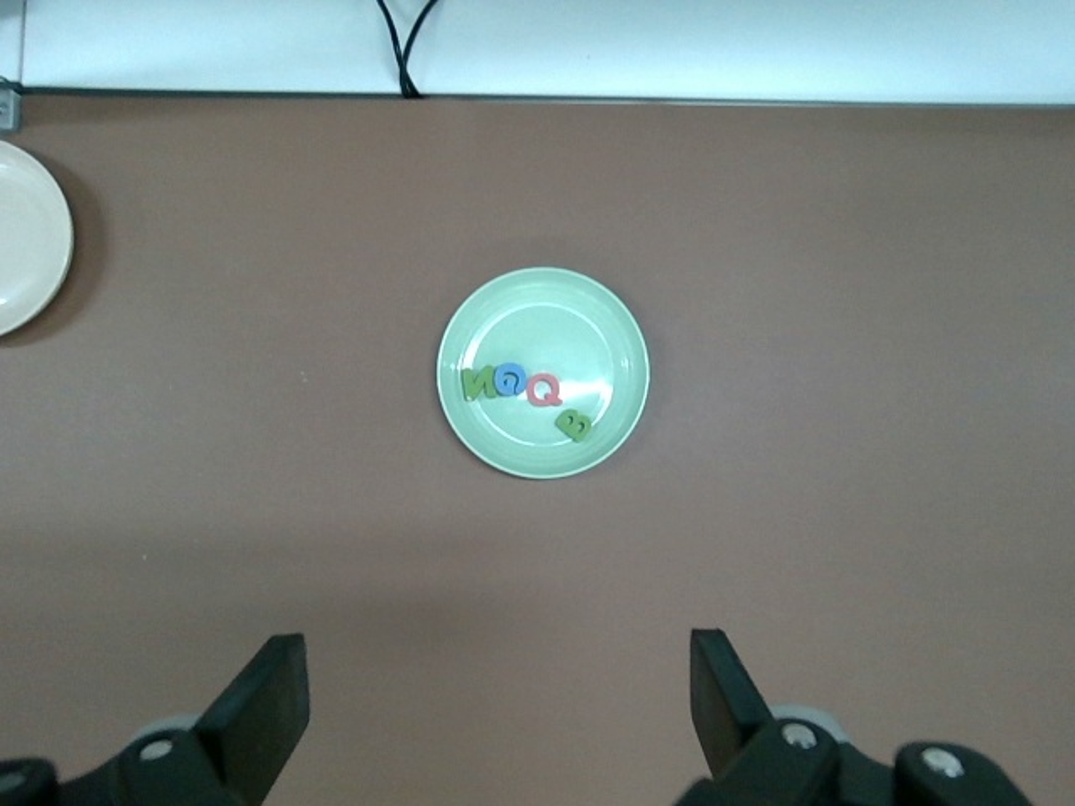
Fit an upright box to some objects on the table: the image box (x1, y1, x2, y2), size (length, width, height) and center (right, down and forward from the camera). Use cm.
1. green plate: [437, 267, 650, 479]; [19.5, 19.4, 1.8]; [0.6, -2.9, 62.4] cm

